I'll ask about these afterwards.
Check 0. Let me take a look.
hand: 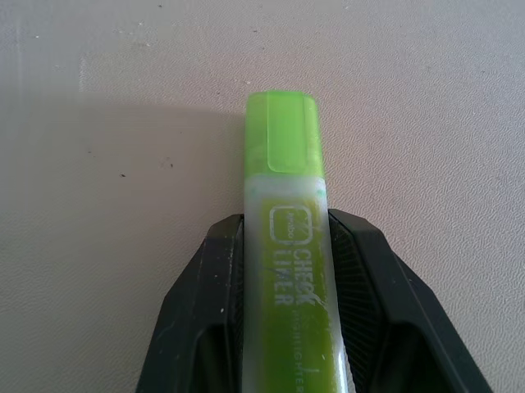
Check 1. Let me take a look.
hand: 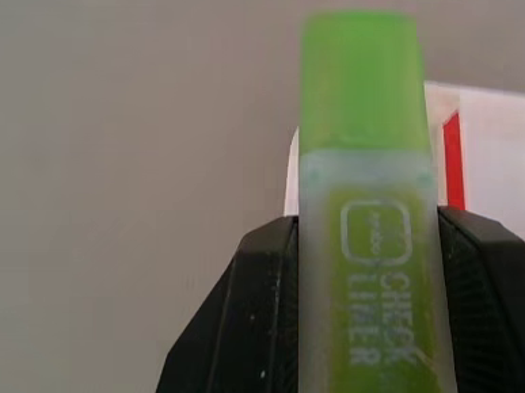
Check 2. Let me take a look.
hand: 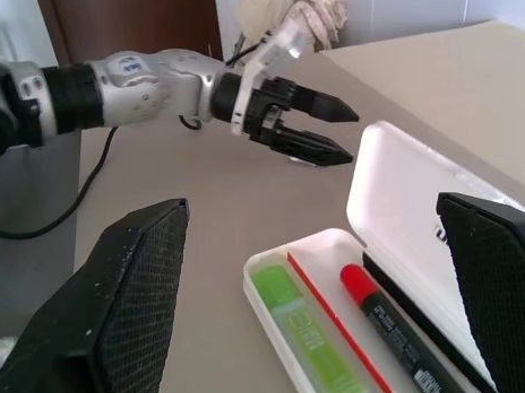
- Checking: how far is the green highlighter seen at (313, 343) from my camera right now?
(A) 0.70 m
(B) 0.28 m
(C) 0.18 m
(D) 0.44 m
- B
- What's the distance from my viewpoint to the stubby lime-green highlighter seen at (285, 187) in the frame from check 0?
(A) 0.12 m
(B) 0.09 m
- B
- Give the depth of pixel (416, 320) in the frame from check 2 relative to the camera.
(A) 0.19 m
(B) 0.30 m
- B
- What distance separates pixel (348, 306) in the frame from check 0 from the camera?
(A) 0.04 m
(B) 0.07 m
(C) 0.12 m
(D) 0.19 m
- B
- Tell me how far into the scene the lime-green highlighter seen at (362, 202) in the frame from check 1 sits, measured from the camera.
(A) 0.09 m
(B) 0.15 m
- A
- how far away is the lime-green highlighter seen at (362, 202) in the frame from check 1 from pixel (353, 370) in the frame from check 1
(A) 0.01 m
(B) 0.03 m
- B
